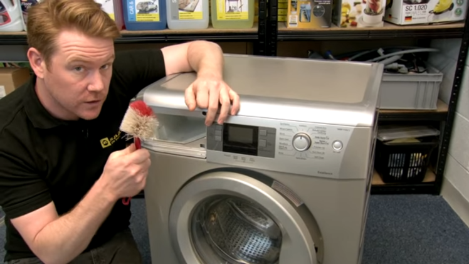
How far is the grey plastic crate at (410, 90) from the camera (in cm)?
210.5
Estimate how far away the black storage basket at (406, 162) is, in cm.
221.1
